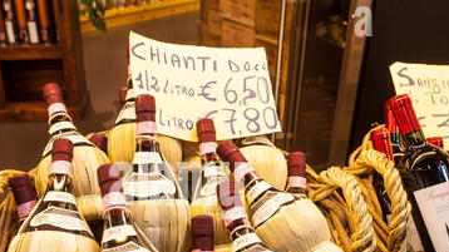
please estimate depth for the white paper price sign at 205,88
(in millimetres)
974 millimetres.

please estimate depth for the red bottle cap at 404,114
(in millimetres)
878 millimetres.

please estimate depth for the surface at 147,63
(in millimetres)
943 millimetres.

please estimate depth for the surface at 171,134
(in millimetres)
929 millimetres.

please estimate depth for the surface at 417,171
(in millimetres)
893 millimetres.

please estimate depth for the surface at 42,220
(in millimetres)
744 millimetres.

